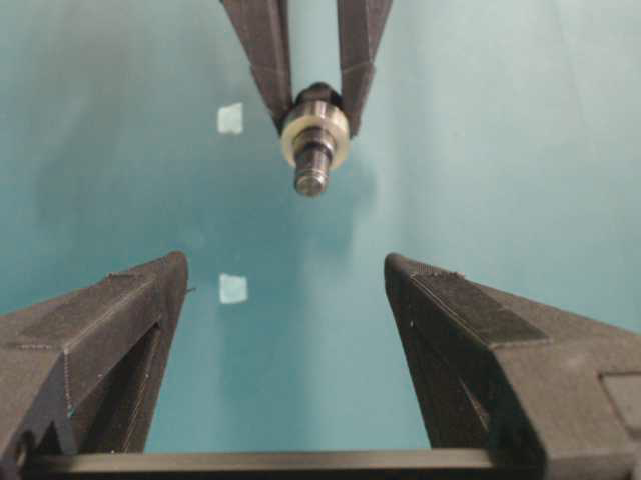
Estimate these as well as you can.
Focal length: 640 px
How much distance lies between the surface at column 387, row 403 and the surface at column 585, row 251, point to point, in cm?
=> 11.3 centimeters
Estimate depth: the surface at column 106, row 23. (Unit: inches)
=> 12.2 inches
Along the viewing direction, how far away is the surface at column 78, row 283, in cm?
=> 26.3 centimeters
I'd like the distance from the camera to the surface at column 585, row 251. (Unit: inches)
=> 11.1 inches
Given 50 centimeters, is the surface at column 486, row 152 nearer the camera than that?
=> Yes
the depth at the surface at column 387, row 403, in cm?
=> 25.2 centimeters
